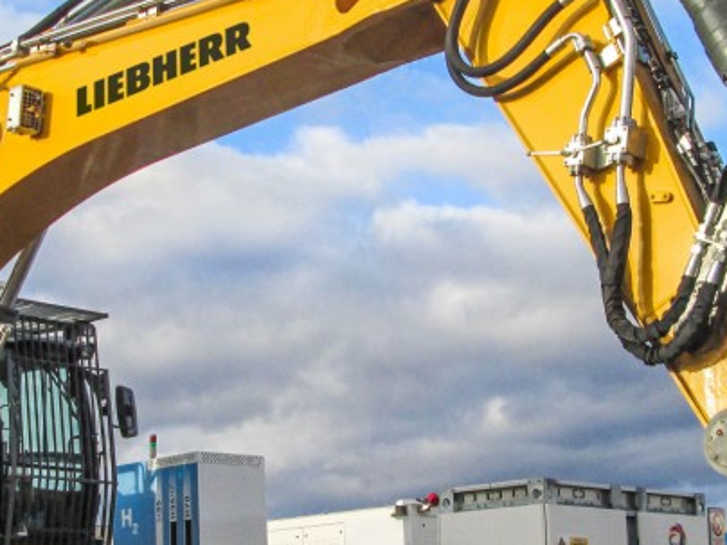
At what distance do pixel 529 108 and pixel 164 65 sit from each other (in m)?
2.88

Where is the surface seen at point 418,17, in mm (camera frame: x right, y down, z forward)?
(266, -1252, 7258)

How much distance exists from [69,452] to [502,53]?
5.79 meters

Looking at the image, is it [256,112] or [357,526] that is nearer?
[256,112]

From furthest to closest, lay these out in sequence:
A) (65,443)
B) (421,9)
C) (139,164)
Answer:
(65,443), (139,164), (421,9)

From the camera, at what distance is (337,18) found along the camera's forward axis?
7524 millimetres

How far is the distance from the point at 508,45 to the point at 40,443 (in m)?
5.72

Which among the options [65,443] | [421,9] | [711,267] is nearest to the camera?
[711,267]

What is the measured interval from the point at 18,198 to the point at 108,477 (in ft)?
8.51

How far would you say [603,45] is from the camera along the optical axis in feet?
20.2

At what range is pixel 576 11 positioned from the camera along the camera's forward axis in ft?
20.7

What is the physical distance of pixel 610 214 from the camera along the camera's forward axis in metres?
5.89

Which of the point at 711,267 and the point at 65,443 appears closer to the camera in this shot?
the point at 711,267

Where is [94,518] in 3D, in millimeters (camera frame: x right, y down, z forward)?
(-2041, 1868, 10992)

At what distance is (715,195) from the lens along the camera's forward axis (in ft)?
17.5

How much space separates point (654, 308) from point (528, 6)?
1676 millimetres

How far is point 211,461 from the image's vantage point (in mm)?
13379

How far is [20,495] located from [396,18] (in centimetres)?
511

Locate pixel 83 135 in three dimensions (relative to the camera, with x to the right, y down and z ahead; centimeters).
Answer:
(-173, -85, 904)

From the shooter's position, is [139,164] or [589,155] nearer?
[589,155]

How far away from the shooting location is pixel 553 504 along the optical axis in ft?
44.5

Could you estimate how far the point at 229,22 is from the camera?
8118mm

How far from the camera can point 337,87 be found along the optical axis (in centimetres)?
800
